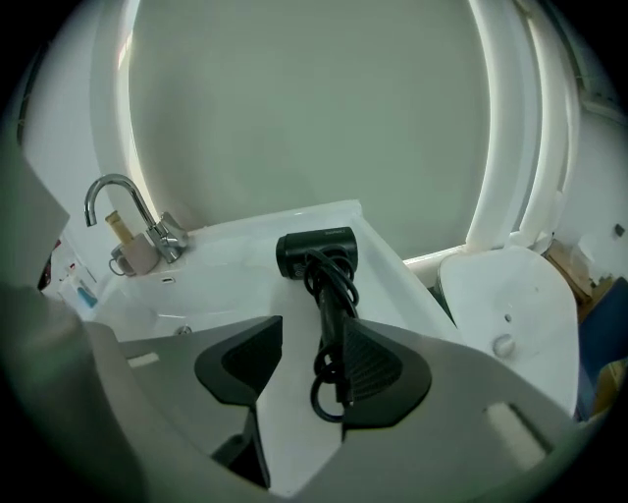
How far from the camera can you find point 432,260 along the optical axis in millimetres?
622

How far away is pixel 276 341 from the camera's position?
0.08m

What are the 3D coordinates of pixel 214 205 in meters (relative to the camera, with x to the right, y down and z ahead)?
(-0.347, -0.145, 0.446)

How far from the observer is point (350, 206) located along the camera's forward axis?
1.166 ft

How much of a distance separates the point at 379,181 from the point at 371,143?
0.13m

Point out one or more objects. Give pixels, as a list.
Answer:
- hair dryer [319, 256]
- white oval fixture [509, 305]

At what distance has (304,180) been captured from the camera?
1.443ft

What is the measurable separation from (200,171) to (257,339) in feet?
1.79

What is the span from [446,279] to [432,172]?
40.1 centimetres

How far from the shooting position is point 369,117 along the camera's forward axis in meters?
0.34

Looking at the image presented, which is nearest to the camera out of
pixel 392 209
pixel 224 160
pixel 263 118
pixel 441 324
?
pixel 441 324

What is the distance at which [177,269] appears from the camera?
28.9cm

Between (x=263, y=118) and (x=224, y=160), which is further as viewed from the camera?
(x=224, y=160)

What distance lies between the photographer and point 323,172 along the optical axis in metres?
0.43

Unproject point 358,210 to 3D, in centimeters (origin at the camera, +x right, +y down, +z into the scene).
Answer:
(11.1, -9.3, 35.9)

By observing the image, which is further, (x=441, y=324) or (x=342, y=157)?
(x=342, y=157)

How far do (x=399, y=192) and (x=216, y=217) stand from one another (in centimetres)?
67.5

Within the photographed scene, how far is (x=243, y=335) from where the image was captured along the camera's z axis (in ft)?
0.20
